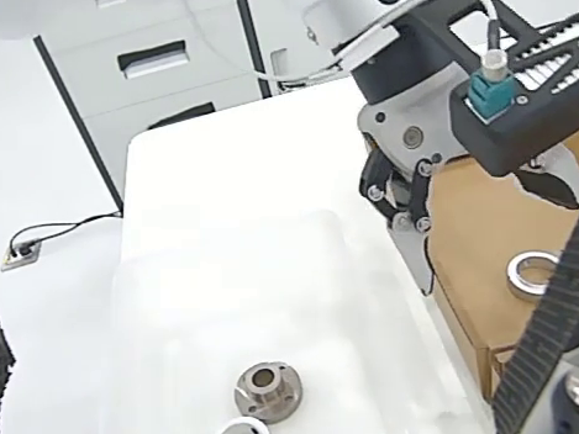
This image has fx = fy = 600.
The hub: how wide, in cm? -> 5.2
